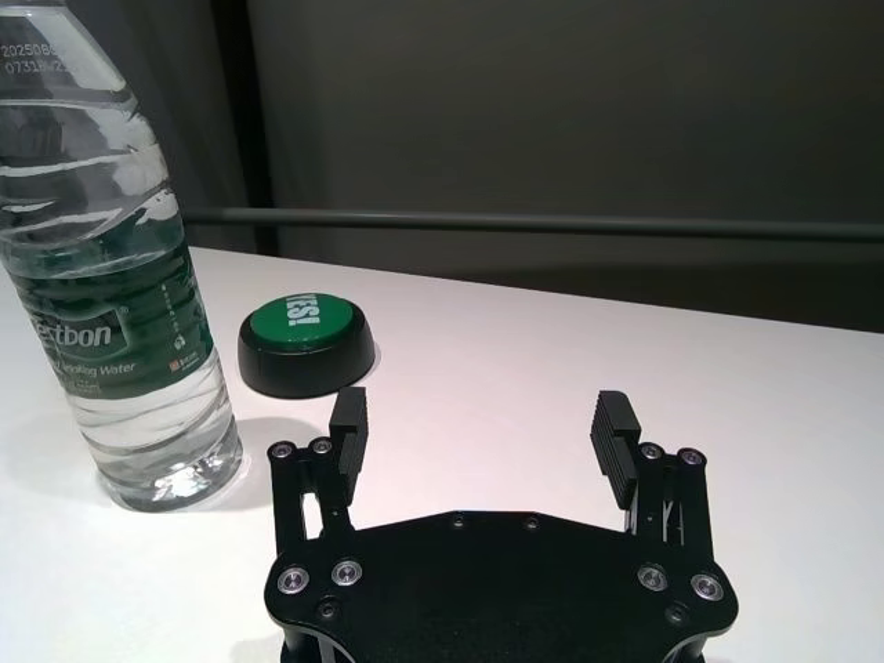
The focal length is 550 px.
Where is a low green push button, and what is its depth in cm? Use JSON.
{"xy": [305, 341], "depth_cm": 32.1}
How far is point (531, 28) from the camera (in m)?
0.78
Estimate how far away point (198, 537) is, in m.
0.24
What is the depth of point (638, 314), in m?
0.42
